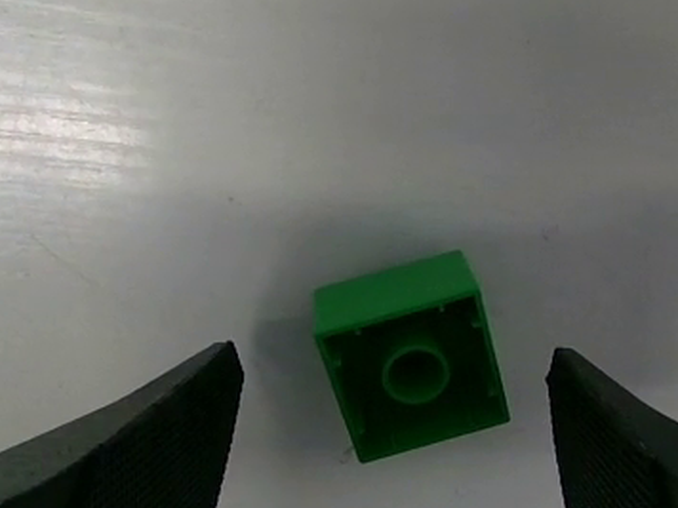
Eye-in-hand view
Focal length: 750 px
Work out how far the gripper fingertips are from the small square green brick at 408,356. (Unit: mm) 7mm
